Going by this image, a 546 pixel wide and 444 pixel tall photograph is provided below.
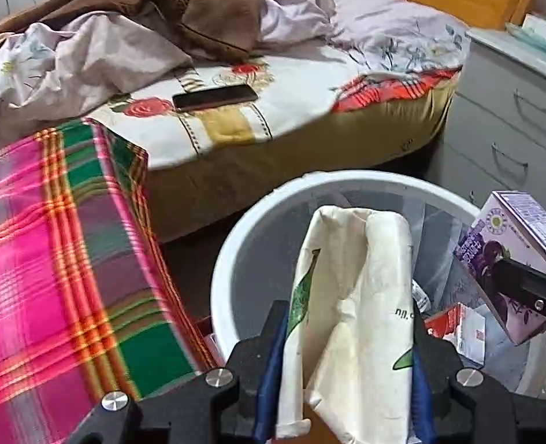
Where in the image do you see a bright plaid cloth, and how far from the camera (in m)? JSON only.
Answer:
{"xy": [47, 272], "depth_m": 0.224}

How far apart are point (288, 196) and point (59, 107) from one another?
524 mm

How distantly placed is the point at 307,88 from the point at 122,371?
25.27 inches

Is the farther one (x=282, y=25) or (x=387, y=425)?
(x=282, y=25)

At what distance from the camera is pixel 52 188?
0.940 feet

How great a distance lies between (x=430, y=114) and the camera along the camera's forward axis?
744 mm

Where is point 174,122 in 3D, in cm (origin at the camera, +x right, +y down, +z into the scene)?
(-16.9, -16.3, 56.8)

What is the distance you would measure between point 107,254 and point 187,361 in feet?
0.335

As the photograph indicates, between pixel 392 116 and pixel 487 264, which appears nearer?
pixel 487 264

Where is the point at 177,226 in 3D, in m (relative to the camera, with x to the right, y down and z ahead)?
(-0.167, 0.008, 0.602)

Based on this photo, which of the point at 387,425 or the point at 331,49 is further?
the point at 331,49

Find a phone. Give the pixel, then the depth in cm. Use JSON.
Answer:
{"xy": [215, 98], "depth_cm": 64.3}

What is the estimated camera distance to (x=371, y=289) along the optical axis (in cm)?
10.7

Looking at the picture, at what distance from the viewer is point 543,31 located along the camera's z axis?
633 millimetres

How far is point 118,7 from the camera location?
62.7cm

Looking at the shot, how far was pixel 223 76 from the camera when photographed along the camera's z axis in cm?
72.3

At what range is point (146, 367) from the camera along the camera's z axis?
0.600ft

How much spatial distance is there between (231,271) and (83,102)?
0.574 m

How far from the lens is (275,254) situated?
278mm

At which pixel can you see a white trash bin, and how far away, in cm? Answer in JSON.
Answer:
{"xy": [232, 248], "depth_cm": 23.8}
